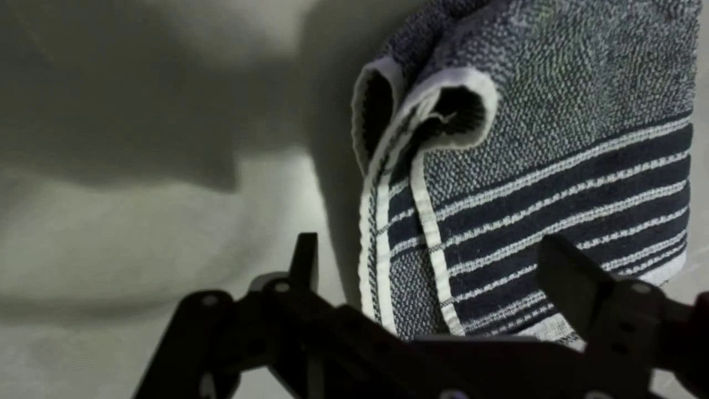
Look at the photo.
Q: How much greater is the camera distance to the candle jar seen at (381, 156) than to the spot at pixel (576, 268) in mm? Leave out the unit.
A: candle jar not visible
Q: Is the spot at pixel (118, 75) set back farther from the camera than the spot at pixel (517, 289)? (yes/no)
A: no
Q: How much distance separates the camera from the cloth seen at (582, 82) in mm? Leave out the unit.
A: 214
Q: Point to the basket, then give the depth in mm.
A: no basket visible
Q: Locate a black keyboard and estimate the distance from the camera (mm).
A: no black keyboard in view
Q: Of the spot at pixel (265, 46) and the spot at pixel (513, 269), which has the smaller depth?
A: spot at pixel (265, 46)
